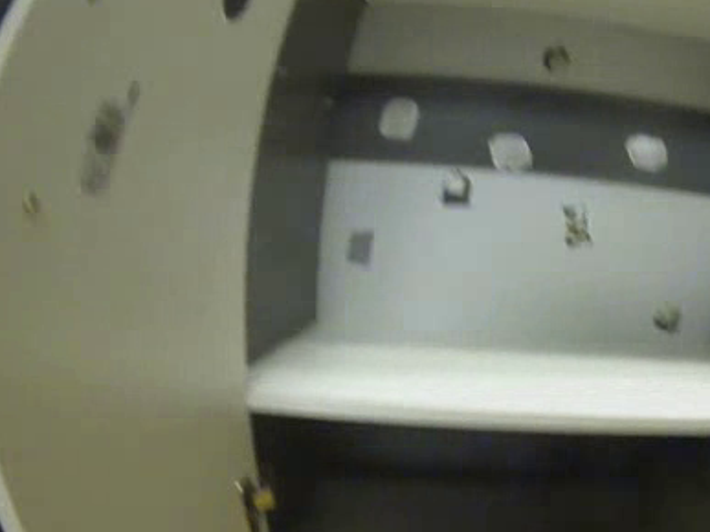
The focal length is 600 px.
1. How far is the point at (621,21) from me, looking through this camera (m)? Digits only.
0.591
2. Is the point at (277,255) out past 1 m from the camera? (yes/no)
No
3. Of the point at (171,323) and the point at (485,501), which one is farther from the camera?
point at (485,501)
